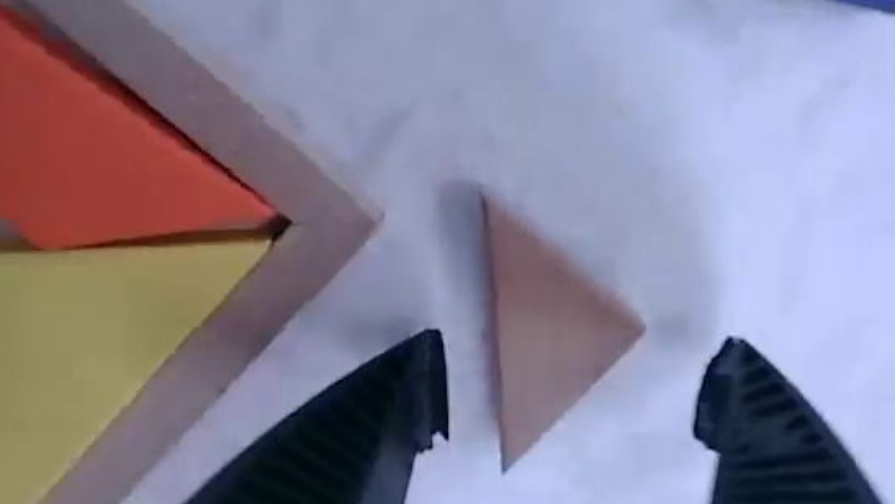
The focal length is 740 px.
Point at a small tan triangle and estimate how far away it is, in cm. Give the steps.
Position in the image: (553, 323)
Edges: (492, 333), (641, 324)
Size in pixels = √((641 - 492)² + (333 - 324)²) = 149 px
Physical size ≈ 2.5 cm
Depth = focal length × physical size / size in pixels = 740 × 2.5 / 149 = 12.4 cm
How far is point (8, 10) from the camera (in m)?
0.099
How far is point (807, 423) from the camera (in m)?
0.100
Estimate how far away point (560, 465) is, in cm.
13.3
